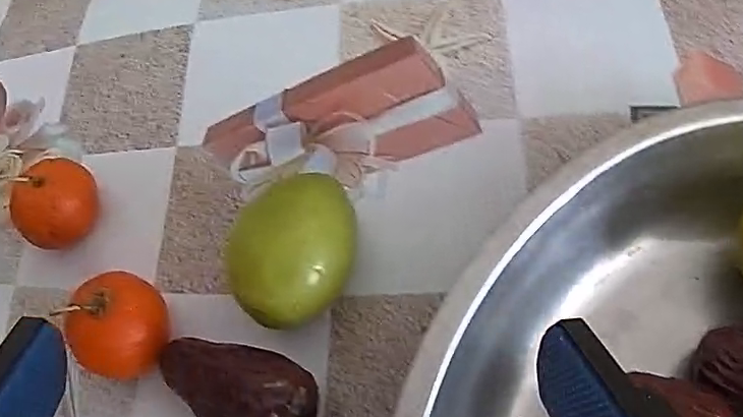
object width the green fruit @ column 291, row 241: 4.3 centimetres
